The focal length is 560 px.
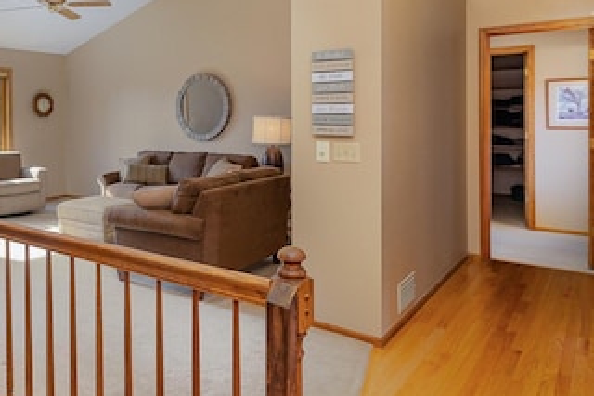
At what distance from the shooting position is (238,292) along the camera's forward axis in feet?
4.32

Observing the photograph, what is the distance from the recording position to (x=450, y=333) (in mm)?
3733

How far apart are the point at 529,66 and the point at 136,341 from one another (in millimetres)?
5453

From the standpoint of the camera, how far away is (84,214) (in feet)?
17.3

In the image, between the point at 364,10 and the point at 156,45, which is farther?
the point at 156,45

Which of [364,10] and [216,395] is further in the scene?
[364,10]

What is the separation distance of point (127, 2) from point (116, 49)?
0.86 meters

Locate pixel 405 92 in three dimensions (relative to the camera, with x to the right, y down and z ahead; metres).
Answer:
(0.65, -0.68, 3.68)

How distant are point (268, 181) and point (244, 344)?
182 cm

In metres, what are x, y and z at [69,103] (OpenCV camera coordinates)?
(-3.67, -1.51, 8.42)

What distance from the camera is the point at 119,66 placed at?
7782mm

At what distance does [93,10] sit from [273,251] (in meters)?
4.47

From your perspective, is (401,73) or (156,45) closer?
(401,73)

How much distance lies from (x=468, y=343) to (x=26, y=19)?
628cm

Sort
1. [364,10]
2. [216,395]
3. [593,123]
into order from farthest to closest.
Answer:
[593,123] > [364,10] > [216,395]

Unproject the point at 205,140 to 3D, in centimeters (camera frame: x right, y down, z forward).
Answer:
(-122, -76, 721)

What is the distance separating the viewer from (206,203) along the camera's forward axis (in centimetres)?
408

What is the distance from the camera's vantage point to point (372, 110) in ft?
11.0

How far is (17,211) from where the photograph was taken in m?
6.82

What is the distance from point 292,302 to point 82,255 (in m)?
0.67

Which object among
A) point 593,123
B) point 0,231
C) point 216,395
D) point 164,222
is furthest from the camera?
point 593,123

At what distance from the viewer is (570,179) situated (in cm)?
693

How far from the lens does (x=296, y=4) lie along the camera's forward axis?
11.7 feet
